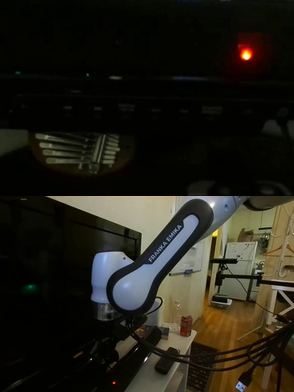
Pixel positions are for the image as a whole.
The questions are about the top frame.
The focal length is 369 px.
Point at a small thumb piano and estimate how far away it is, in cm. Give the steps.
Pixel: (82, 153)
Opposite edges: (33, 153), (133, 155)
Size in the image = sqrt((133 - 33)**2 + (155 - 153)**2) = 100 px
Actual size ~ 6.5 cm
Distance from the camera = focal length * actual size / size in the image = 369 * 6.5 / 100 = 24.0 cm
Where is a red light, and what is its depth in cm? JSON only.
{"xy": [246, 54], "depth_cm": 16.6}
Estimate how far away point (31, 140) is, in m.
0.237
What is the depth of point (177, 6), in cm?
17.5
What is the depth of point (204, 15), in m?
0.174
